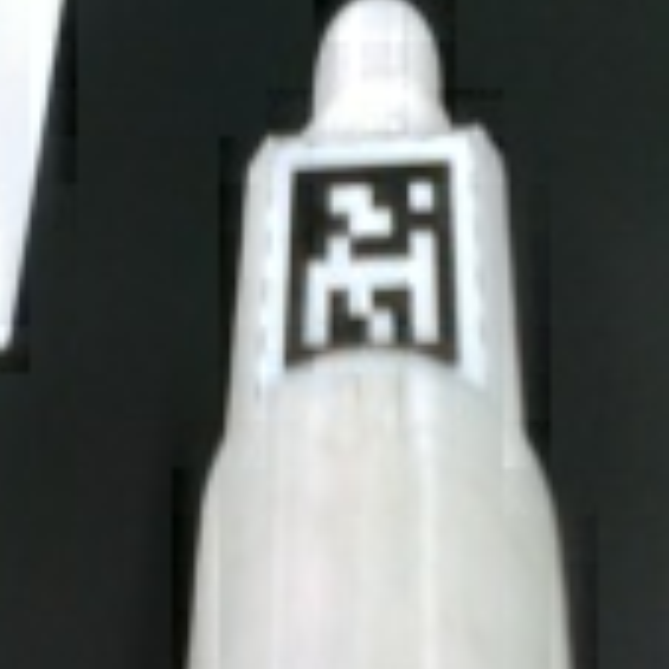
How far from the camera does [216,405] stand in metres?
0.147

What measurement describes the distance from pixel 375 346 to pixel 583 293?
58 mm

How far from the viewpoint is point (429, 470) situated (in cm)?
9.4

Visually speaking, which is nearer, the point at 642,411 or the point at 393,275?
the point at 393,275

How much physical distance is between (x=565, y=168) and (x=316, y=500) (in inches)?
3.16

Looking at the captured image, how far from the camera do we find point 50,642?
135 mm

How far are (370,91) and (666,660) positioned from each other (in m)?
0.059

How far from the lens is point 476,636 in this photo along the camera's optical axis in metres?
0.087

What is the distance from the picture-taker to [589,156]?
0.521ft

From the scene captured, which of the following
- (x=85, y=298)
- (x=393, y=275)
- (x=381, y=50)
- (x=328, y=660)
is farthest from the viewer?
(x=85, y=298)

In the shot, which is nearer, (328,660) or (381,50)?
(328,660)

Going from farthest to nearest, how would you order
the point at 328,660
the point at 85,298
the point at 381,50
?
the point at 85,298 → the point at 381,50 → the point at 328,660

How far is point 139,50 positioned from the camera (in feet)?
0.568

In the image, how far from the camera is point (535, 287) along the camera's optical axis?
0.495 feet

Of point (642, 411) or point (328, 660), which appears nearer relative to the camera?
point (328, 660)

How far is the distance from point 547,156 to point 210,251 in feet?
0.187

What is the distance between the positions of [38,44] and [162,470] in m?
0.060

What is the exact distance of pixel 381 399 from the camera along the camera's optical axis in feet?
0.318

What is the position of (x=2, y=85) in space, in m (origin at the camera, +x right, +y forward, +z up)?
(-0.062, 0.172, 0.026)

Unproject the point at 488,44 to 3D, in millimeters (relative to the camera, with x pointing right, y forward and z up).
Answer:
(27, 168, 29)

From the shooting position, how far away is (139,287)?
15.5cm

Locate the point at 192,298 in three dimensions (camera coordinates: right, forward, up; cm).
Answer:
(-2.4, 15.4, 0.3)
